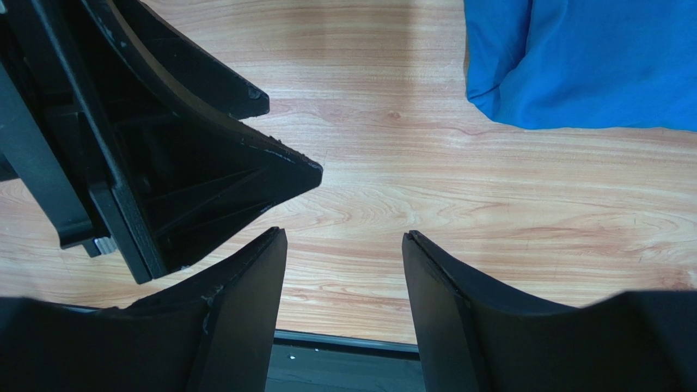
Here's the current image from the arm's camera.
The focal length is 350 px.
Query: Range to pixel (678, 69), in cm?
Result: Approximately 19.1 cm.
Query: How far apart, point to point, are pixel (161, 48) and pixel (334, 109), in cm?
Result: Approximately 13.8 cm.
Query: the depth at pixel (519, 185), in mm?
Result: Approximately 281 mm.
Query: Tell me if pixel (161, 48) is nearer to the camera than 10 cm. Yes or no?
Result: No.
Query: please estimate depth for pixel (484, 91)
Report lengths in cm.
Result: Approximately 24.2 cm.
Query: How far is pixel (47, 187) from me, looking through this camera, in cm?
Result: Approximately 10.5 cm.
